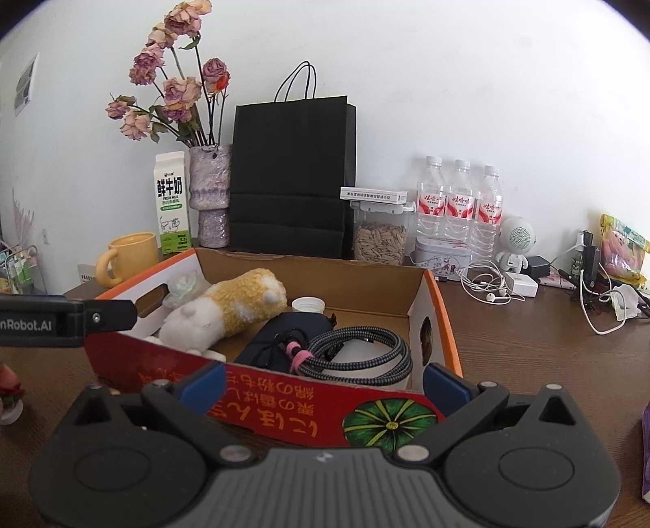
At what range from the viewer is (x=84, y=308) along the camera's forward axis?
11.9 cm

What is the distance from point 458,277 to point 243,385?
459mm

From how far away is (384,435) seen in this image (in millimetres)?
176

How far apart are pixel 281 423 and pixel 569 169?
2.451ft

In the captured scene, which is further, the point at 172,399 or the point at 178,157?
the point at 178,157

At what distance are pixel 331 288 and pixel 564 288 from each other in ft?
1.75

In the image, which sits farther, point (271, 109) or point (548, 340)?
point (271, 109)

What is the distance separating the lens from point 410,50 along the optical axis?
0.48 metres

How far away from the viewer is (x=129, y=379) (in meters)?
0.22

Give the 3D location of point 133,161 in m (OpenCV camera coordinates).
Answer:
(-0.623, -0.428, 0.765)

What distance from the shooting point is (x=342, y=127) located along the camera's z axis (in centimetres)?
49.0

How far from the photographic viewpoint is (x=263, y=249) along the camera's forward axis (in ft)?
2.06

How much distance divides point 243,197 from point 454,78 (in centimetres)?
53.0

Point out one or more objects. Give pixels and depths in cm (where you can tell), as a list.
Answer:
- table (528, 345): 32.5 cm
- small white cap (308, 305)
- braided cable coil (365, 351)
- dark pouch (276, 339): 23.6 cm
- snack packet (624, 250)

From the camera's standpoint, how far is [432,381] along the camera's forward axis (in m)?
0.11

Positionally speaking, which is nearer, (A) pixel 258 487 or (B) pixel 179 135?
(A) pixel 258 487

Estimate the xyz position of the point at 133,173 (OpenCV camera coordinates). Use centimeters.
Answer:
(-62.3, -38.9, 78.1)

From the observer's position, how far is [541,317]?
0.40 meters
